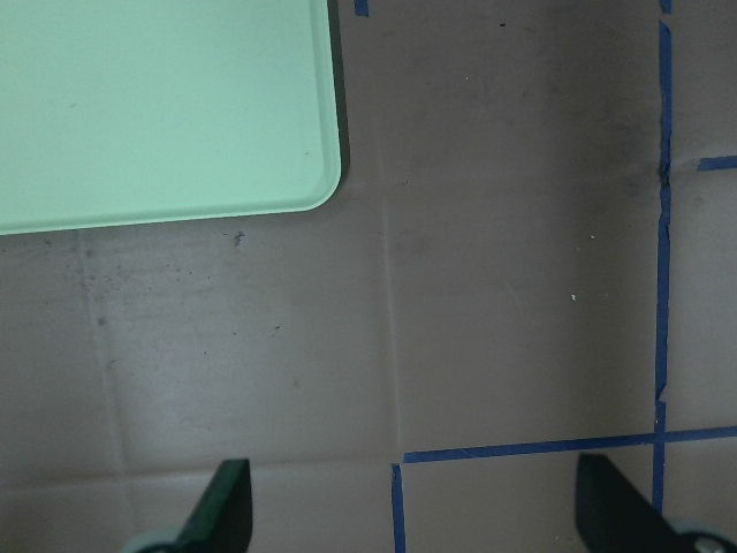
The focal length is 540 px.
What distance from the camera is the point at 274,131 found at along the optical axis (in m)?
0.424

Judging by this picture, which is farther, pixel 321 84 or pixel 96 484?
pixel 96 484

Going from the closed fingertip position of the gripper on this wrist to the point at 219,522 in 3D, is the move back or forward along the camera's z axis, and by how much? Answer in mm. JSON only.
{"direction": "back", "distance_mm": 43}

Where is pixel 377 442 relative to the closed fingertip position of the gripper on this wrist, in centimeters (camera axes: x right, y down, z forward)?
(-0.6, 8.8, 31.2)

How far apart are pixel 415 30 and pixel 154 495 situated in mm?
453

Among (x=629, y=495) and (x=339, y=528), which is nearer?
(x=629, y=495)

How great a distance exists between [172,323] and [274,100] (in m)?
0.202

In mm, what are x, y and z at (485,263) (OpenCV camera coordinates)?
(96, -13, 447)

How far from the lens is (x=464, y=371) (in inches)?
18.22

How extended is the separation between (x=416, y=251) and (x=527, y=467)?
221 mm

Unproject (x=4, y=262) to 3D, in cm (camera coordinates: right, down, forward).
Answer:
(-30.1, -1.3, 43.8)

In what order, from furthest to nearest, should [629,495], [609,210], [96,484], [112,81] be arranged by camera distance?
[96,484], [609,210], [112,81], [629,495]

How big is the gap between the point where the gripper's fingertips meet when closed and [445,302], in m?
0.298

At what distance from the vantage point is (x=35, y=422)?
0.463 metres

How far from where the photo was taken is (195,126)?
42.1 centimetres

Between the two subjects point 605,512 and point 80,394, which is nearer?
point 605,512

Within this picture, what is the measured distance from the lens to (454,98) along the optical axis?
1.388ft

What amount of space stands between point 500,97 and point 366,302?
197 mm

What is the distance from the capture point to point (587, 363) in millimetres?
464

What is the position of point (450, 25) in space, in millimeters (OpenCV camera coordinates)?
(63, -196, 414)

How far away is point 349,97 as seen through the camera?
421 millimetres

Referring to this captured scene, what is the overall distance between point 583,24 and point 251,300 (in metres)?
0.344

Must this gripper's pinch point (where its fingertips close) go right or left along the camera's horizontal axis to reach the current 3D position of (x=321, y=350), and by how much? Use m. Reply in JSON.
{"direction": "left", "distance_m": 0.053}

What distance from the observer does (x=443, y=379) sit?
1.521 ft

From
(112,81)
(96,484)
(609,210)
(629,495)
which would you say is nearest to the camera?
(629,495)

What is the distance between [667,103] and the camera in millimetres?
426

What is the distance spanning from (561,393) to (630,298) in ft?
0.329
